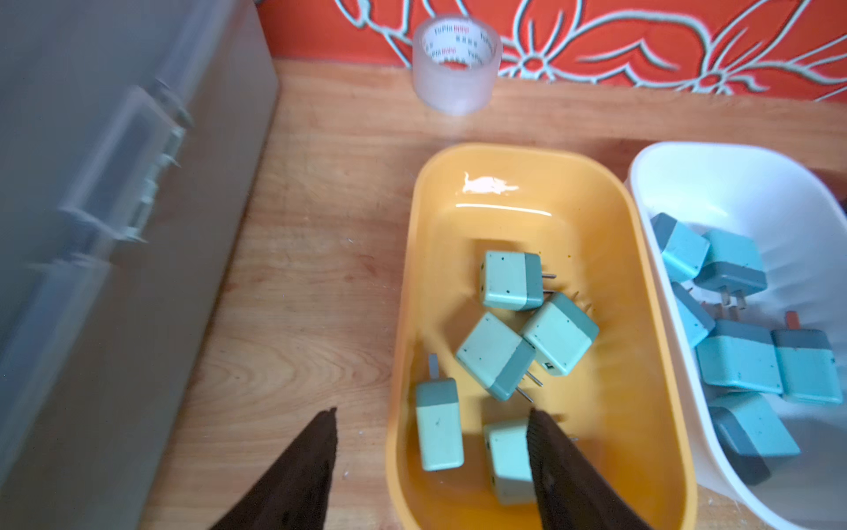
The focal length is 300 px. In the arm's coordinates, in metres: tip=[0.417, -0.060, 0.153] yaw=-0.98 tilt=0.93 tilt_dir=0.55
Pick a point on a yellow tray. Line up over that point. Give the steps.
Yellow tray: pixel (403, 322)
Going straight down, the gripper lands at: (420, 419)
Error right in the picture ~ -0.011 m
Error up in the picture ~ 0.050 m
Picture right, in the arm's axes = (cos(yaw), sin(yaw)) = (cos(-0.98), sin(-0.98)) = (0.557, -0.830)
Picture up, in the arm's axes = (-sin(yaw), cos(yaw)) = (0.830, 0.557)
Move = error right * picture right + error up * picture up = -0.011 * (0.557, -0.830) + 0.050 * (0.830, 0.557) = (0.035, 0.037) m
Target = tip + move = (0.417, -0.060) + (0.035, 0.037) = (0.452, -0.023) m
Length of the move = sqrt(0.035**2 + 0.037**2) = 0.051 m
Lined up to begin with (within 0.02 m)? 0.051 >= 0.02, so no
